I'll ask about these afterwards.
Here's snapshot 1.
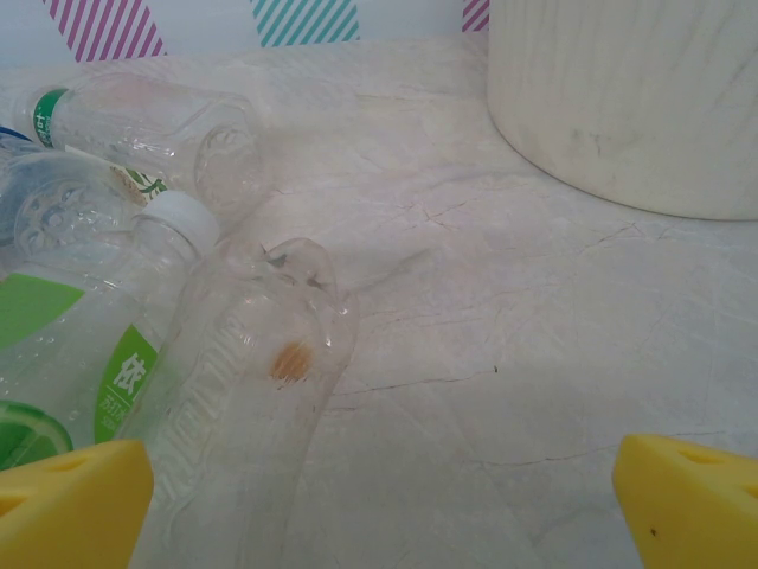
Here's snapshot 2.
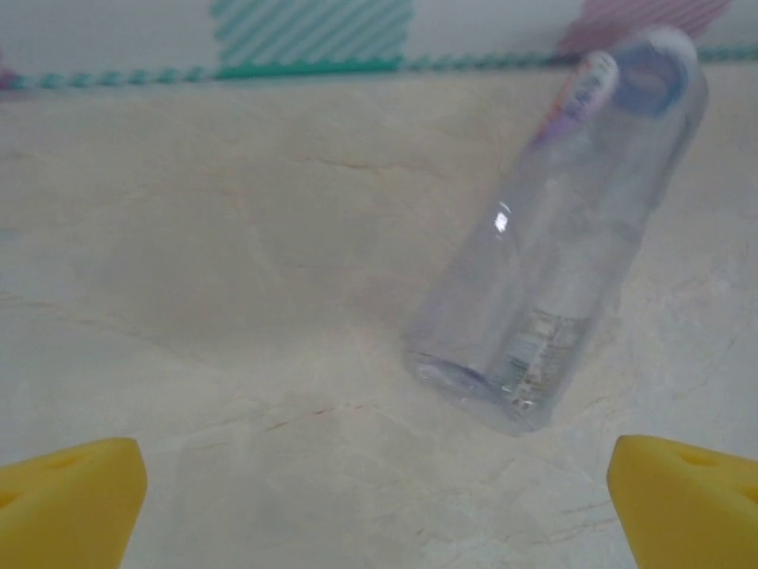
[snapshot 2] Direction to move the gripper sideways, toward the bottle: right.
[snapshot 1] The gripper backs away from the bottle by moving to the right.
